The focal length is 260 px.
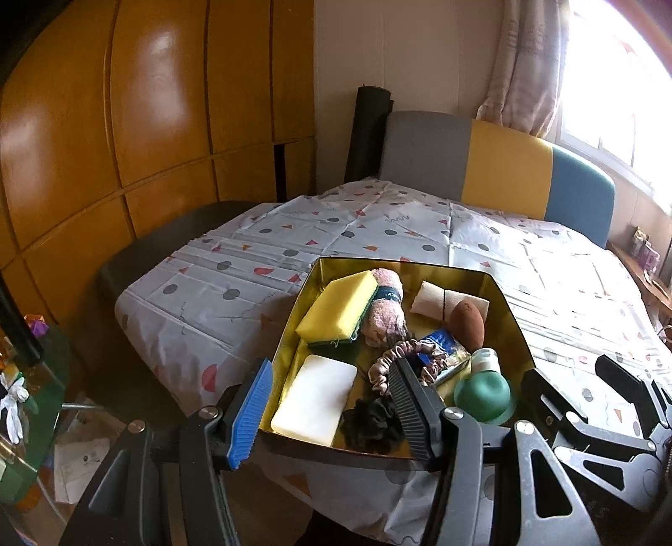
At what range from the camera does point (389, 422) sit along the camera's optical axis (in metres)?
0.199

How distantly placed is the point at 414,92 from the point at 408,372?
1.405 metres

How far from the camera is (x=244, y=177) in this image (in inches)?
39.36

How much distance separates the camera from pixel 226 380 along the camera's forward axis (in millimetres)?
269

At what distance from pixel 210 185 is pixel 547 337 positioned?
109.6 cm

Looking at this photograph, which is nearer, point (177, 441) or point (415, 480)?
point (177, 441)

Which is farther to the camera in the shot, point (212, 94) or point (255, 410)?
point (212, 94)

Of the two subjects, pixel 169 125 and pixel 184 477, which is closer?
pixel 184 477

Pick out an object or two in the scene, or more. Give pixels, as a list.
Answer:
- window [609,84]

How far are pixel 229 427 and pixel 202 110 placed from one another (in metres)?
1.020

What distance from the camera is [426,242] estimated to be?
20.84 inches

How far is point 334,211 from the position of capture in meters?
0.672

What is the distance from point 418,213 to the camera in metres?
0.655

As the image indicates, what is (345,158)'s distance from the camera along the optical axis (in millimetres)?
1363

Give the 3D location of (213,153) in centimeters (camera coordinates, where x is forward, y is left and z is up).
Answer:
(81.2, 44.5, 53.5)

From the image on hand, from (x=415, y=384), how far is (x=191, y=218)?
2.792 ft

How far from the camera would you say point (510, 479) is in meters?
0.046

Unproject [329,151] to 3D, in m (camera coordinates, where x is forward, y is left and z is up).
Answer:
(1.382, 0.002, 0.843)
